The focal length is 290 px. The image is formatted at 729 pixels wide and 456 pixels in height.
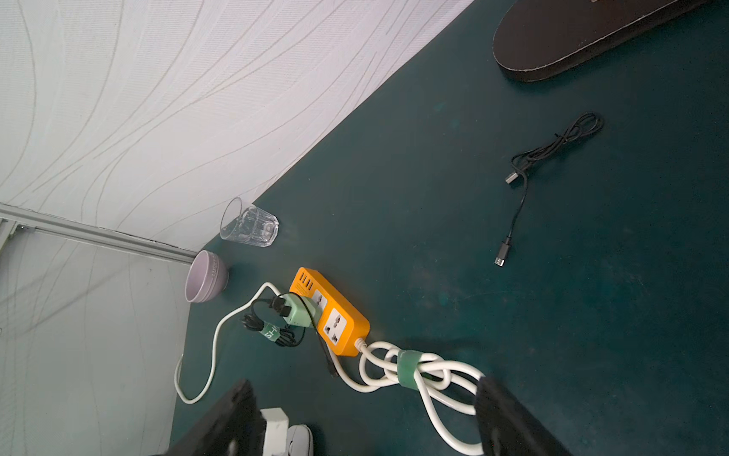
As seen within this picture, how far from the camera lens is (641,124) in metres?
0.259

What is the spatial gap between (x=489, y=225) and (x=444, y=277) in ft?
0.241

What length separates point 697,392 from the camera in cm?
19.3

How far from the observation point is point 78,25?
15.39 inches

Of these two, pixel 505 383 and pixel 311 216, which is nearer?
pixel 505 383

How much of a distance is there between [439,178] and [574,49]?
180mm

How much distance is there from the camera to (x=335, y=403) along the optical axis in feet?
1.248

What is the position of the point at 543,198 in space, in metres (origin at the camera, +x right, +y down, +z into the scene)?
(0.181, -0.027, 0.293)

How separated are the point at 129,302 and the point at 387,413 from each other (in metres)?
0.763

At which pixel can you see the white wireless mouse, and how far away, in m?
(296, 451), 0.373 m

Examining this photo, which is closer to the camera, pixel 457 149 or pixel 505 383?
pixel 505 383

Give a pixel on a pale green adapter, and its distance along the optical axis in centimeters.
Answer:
(296,316), 37.0 centimeters

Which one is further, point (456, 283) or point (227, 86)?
point (227, 86)

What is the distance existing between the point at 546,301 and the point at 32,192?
0.941 meters

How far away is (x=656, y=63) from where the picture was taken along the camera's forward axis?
266 mm

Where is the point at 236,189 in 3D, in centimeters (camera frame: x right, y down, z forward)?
(-31.5, -8.7, 70.0)

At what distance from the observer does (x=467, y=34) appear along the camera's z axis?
1.420 ft

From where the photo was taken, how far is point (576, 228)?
0.267 meters

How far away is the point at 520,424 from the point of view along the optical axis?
2.90 inches
